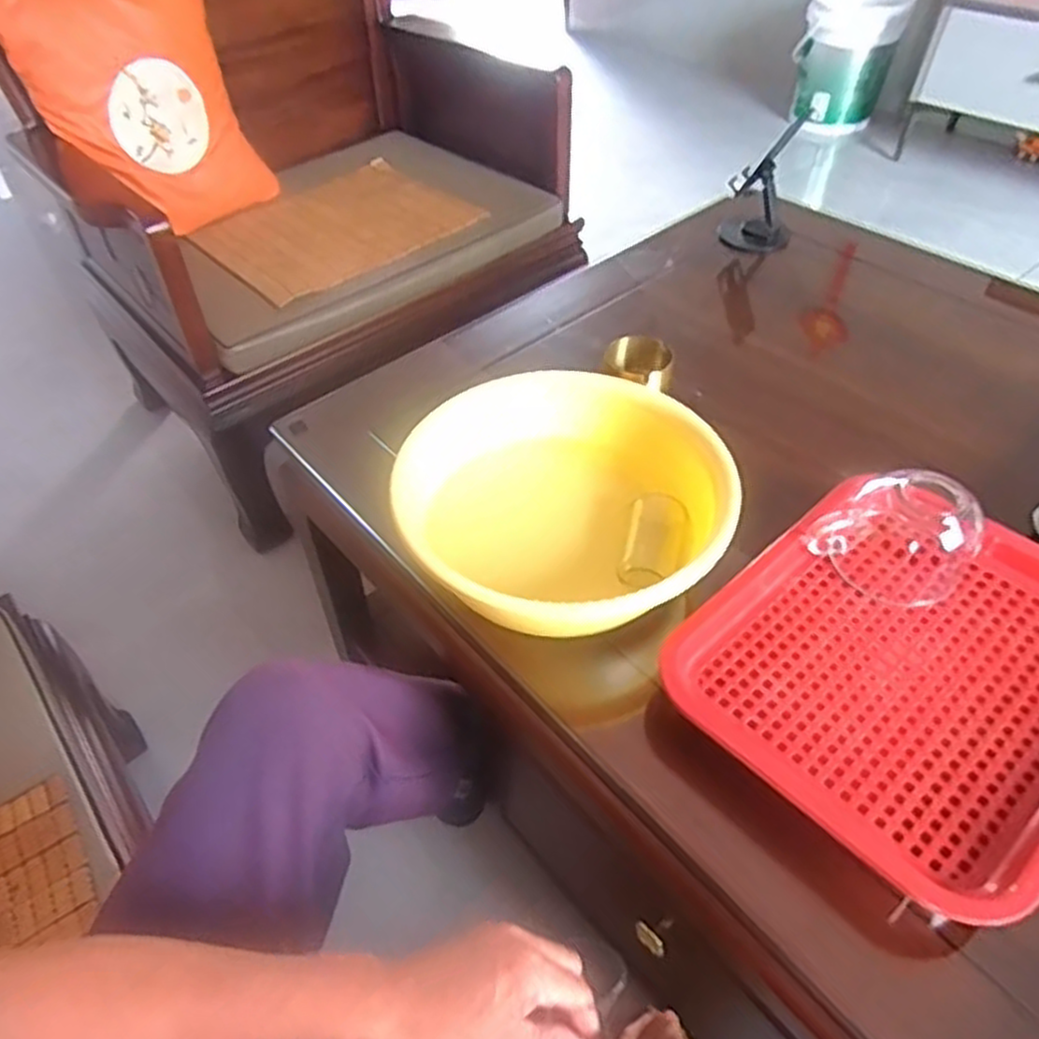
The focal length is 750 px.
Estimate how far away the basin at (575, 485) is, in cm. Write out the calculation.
Edges: (388, 498), (742, 498)
Real size ≈ 33.2 cm
Apparent size = 742 − 388 = 354 px
Depth = focal length × real size / apparent size = 750 × 33.2 / 354 = 70.3 cm
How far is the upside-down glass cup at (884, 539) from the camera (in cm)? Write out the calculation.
Edges: (953, 479), (853, 589)
Real size ≈ 12.4 cm
Apparent size = √((953 − 853)² + (589 − 479)²) = 149 px
Depth = focal length × real size / apparent size = 750 × 12.4 / 149 = 62.4 cm
